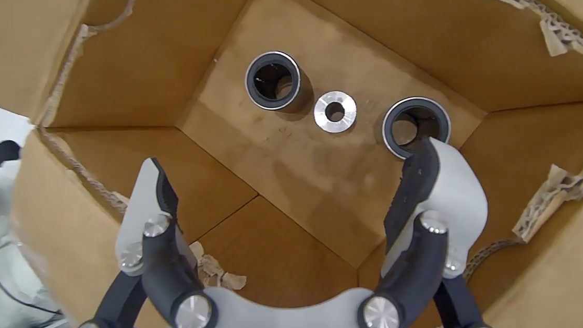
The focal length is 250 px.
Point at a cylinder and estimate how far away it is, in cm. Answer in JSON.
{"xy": [405, 122], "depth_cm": 25.9}
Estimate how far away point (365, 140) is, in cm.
27.0
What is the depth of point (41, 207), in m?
0.174
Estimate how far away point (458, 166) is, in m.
0.084
